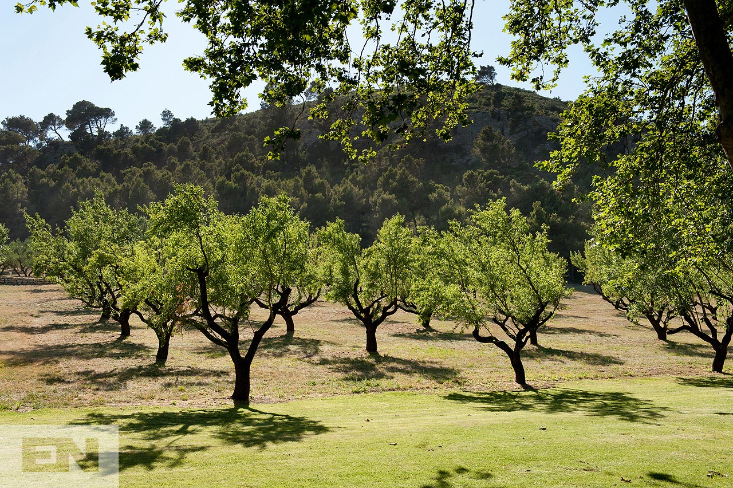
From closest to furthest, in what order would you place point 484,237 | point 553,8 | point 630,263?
point 553,8
point 630,263
point 484,237

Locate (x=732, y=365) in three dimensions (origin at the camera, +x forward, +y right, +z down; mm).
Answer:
(30828, 24275, 8066)

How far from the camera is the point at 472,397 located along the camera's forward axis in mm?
22141

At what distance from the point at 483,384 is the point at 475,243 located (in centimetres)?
1209

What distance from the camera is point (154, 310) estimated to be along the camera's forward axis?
100 ft

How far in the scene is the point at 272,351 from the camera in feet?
119

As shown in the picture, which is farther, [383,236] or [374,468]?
[383,236]

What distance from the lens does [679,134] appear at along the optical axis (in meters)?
13.7

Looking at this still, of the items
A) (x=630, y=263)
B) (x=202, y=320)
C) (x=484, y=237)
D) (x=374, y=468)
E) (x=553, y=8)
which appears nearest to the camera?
(x=374, y=468)

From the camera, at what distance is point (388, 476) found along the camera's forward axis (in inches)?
342

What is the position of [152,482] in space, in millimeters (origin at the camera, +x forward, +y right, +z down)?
(8484, -3902, 4351)

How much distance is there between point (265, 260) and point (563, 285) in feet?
64.9

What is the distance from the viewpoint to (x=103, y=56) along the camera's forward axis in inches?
347

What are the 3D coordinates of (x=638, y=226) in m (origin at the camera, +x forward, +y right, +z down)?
(14.02, 8.19, -0.53)

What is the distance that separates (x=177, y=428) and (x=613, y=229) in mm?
14640

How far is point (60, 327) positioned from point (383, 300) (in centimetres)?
3086

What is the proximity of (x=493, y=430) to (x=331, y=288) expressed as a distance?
26222 millimetres

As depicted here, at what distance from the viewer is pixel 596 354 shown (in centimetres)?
3675

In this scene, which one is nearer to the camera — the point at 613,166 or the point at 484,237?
the point at 613,166

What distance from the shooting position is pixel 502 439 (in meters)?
11.9

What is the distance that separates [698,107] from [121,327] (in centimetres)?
4637

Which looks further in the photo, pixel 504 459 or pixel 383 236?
pixel 383 236

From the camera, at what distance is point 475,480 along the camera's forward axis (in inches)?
326
